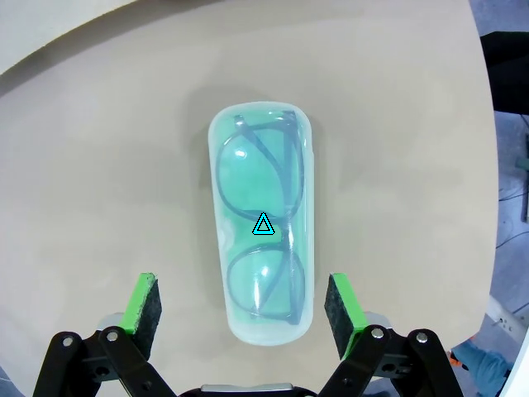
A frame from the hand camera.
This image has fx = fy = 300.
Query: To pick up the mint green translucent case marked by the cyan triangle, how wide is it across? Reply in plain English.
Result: A gripper closing on the mint green translucent case marked by the cyan triangle needs an opening of about 6.1 cm.
